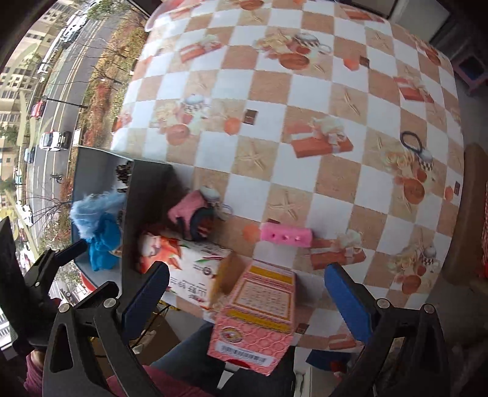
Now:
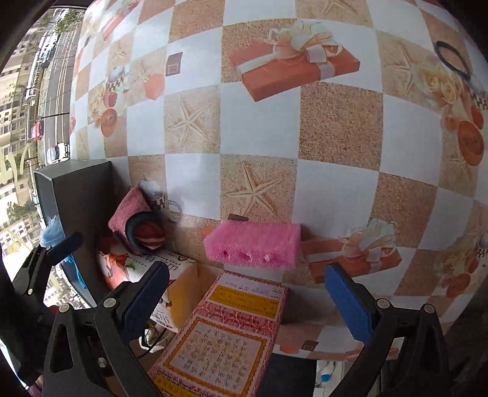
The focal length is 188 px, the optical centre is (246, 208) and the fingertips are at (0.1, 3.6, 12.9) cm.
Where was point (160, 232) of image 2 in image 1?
[210, 226]
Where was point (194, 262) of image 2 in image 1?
[231, 251]
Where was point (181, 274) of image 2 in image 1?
[227, 256]
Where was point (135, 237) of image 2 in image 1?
[197, 224]
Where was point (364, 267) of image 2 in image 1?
[343, 260]
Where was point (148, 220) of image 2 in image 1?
[207, 214]
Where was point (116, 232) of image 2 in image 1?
[179, 218]
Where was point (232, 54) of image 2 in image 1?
[289, 125]
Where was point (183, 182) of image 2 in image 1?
[240, 194]
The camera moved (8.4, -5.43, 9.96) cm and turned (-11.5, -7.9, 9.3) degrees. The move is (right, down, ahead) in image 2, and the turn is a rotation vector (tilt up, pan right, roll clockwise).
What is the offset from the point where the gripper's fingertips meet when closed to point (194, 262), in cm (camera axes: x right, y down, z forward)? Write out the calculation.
Match in image 1: (231, 251)
Lens distortion: small
With the camera's turn undone = (231, 251) rotated by (11.5, 7.9, -9.3) degrees = (261, 212)
Shift in x = 261 - 194 = 67 px
Pixels from centre = 261 - 246 = 15 px
Depth = (focal length * move right - pixels from centre * move ahead) / shift = (188 * 8.4 - 15 * 9.96) / 67 = (1579.2 - 149.4) / 67 = 1429.8 / 67 = 21.3 cm
Right of the camera ~ -6.2 cm
Down from the camera ~ 6.4 cm
Offset = (right, down, depth) - fingertips = (-6.2, 6.4, 21.3) - (0.1, 3.6, 12.9) = (-6.3, 2.8, 8.4) cm
Is that point where the fingertips would close? no
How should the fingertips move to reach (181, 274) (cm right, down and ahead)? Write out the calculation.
Match in image 1: (227, 256)
Lens distortion: small
With the camera's turn undone = (227, 256) rotated by (11.5, 7.9, -9.3) degrees = (258, 218)
Shift in x = 258 - 181 = 77 px
Pixels from centre = 258 - 246 = 12 px
Depth = (focal length * move right - pixels from centre * move ahead) / shift = (188 * 8.4 - 12 * 9.96) / 77 = (1579.2 - 119.52) / 77 = 1459.68 / 77 = 19.0 cm
Right of the camera ~ -7.1 cm
Down from the camera ~ 7.3 cm
Offset = (right, down, depth) - fingertips = (-7.1, 7.3, 19.0) - (0.1, 3.6, 12.9) = (-7.2, 3.7, 6.1) cm
Is that point where the fingertips would close? no
